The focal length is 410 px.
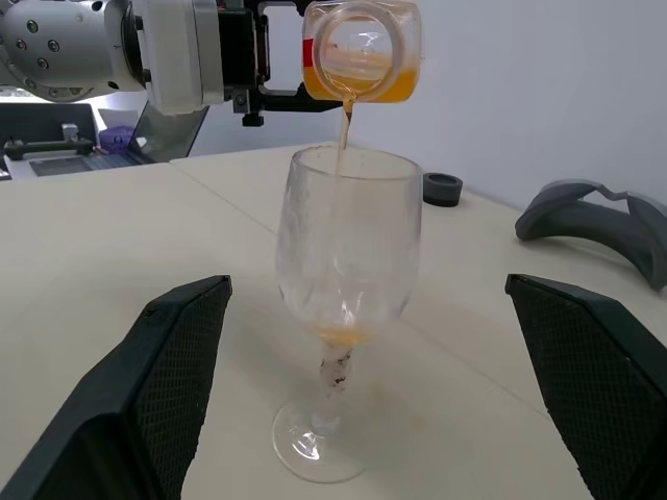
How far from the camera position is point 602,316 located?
7.2 cm

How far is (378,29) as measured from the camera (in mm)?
192

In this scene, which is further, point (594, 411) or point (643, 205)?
point (643, 205)

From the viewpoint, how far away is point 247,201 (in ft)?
1.912

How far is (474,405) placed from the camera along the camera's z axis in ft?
0.952

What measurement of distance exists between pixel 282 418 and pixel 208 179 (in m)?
0.472

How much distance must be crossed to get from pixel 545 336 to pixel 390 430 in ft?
0.663

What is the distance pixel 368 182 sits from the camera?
0.559ft

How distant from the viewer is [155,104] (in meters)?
0.224

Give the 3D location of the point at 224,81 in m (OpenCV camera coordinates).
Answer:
(-0.058, -0.093, 0.227)

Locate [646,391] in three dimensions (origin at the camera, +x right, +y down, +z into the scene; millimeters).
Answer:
(47, 21, 60)

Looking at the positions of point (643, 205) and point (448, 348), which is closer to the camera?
point (448, 348)

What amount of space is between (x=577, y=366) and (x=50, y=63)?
28.3cm

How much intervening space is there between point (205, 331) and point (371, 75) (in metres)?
0.161

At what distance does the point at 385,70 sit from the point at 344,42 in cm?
2.4

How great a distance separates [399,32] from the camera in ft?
0.631

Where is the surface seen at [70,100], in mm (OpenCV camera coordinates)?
(-162, -93, 253)

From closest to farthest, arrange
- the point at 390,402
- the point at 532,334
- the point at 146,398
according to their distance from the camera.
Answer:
the point at 146,398, the point at 532,334, the point at 390,402

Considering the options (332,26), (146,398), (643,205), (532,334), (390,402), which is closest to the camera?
(146,398)

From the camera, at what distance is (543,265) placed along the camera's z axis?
50.2 centimetres

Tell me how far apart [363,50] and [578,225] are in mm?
446

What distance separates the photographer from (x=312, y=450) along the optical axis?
24.5 cm
